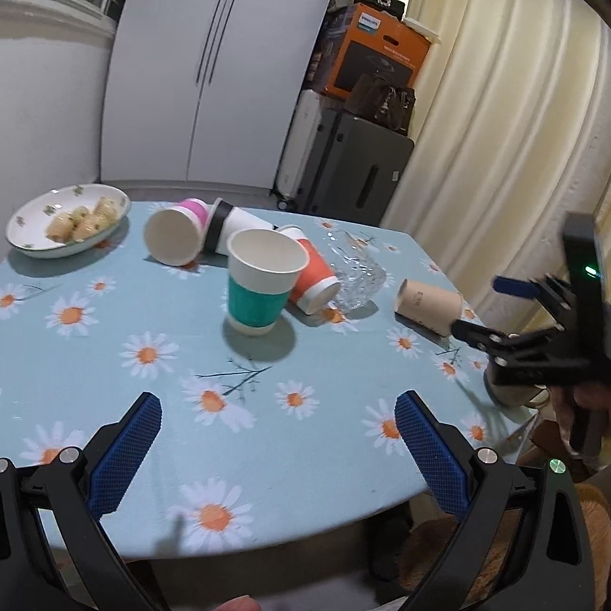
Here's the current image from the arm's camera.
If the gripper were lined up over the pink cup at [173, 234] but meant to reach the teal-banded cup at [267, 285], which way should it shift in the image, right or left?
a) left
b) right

b

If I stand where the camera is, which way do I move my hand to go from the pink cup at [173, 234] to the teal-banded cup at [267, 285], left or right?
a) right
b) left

a

